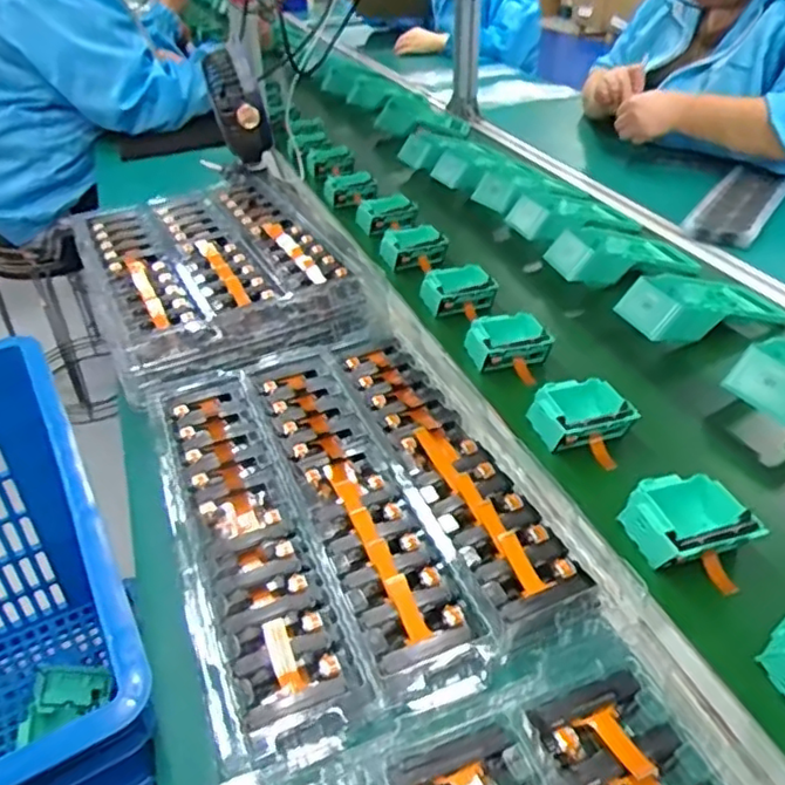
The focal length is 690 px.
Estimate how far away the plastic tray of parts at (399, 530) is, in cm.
54.0
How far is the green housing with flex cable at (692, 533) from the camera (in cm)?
51.7
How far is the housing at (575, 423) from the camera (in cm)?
62.1
